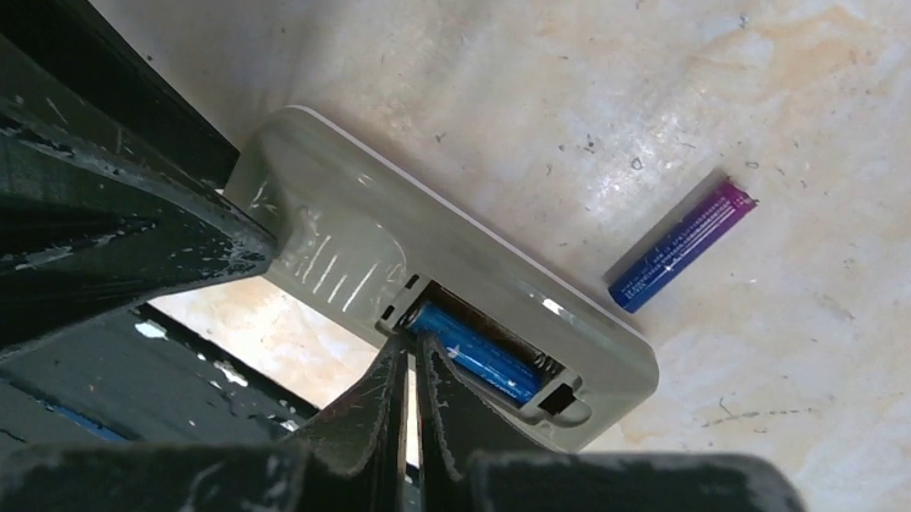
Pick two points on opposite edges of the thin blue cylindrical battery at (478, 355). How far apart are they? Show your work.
True span ≈ 4.2 cm
Opposite edges: (415, 314), (536, 393)
Span in the image = √((536 - 415)² + (393 - 314)²) = 145 px
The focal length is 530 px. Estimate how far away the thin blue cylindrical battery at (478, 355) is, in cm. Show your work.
Depth = focal length · true span / span in the image = 530 · 4.2 / 145 = 15.4 cm
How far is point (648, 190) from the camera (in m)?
0.142
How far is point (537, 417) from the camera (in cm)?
15.5
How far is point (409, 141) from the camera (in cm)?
14.5
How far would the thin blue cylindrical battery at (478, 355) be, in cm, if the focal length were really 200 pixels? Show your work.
Depth = focal length · true span / span in the image = 200 · 4.2 / 145 = 5.8 cm
